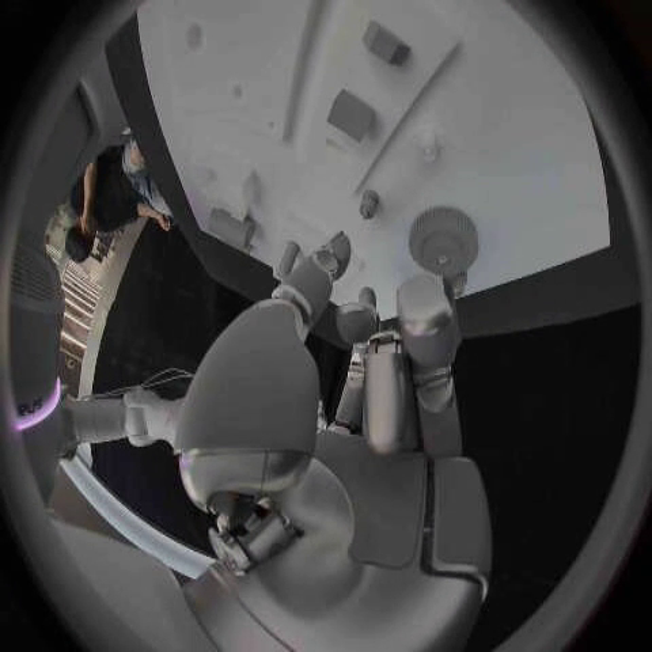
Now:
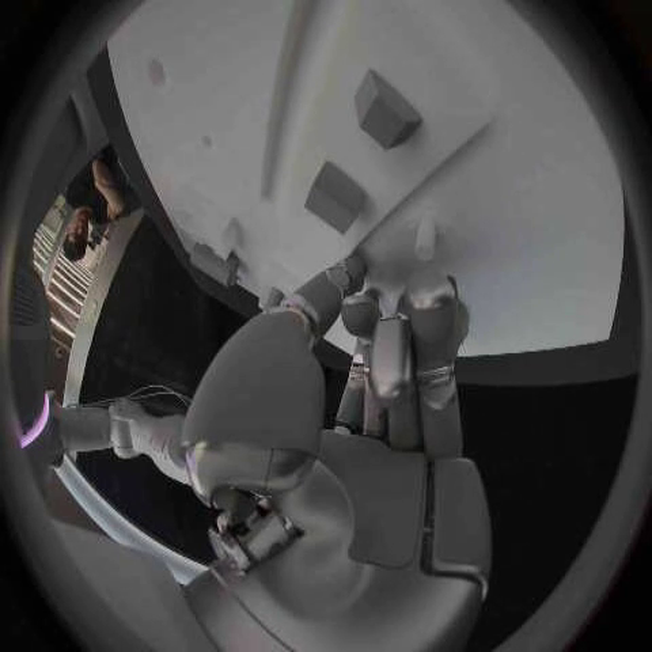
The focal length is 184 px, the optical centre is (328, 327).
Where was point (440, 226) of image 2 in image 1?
[439, 137]
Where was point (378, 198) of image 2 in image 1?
[385, 116]
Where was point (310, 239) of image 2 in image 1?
[327, 173]
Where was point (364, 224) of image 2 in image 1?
[375, 144]
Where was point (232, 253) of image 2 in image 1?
[249, 214]
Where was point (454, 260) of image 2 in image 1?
[455, 172]
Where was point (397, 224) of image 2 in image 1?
[402, 144]
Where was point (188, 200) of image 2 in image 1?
[209, 157]
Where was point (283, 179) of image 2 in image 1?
[303, 120]
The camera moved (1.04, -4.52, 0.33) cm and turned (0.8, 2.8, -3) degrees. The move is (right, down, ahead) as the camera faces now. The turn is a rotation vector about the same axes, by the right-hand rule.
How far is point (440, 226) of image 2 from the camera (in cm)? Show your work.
Same point in image 1: (439, 137)
Lens distortion: too large to triangulate
Depth by eye ~ 7.8 cm
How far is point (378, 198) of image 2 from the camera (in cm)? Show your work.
Same point in image 1: (385, 116)
Lens distortion: too large to triangulate
Depth by eye ~ 7.5 cm
